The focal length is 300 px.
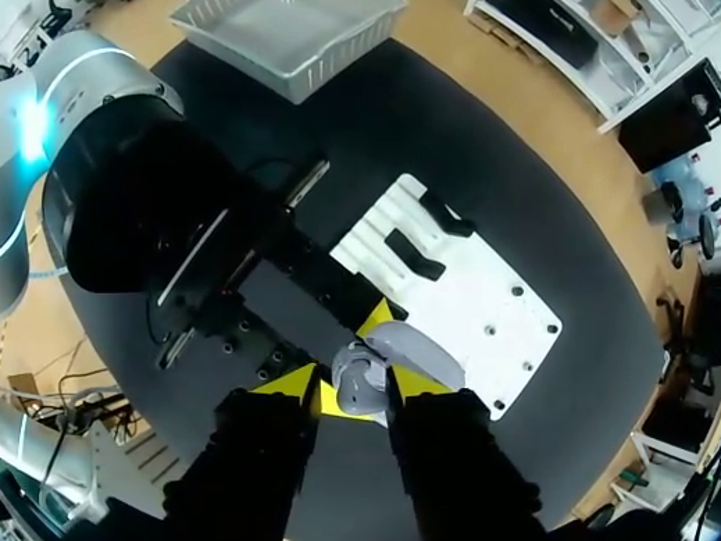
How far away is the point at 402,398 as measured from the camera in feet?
0.283

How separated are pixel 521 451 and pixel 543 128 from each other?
1.528 m

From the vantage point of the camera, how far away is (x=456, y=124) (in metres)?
0.352

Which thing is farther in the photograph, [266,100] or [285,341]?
[266,100]

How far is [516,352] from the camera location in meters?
0.323

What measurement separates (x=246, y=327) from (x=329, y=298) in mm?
40

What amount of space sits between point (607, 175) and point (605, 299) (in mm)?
1496

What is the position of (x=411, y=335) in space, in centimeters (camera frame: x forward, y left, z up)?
(10.9, -1.9, -2.5)

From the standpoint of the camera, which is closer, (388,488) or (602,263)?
(388,488)

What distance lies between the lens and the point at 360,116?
1.132 ft

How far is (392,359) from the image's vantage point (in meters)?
0.111

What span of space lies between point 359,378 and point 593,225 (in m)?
0.452

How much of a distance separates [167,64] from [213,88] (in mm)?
151

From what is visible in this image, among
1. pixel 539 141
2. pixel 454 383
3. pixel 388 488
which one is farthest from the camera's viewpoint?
pixel 539 141

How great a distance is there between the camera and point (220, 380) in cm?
30.7

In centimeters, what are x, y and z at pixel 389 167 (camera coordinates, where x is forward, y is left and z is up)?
(34.0, -3.5, 12.4)

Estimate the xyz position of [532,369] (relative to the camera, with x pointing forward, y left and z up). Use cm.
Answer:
(31.6, -22.0, -12.9)

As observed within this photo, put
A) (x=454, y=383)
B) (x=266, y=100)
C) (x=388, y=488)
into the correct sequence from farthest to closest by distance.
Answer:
(x=266, y=100)
(x=388, y=488)
(x=454, y=383)

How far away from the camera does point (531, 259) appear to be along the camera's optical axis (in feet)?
1.115

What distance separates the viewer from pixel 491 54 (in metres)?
1.229

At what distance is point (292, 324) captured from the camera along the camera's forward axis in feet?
1.043

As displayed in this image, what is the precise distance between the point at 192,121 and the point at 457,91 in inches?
15.35

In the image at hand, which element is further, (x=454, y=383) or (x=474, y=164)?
(x=474, y=164)
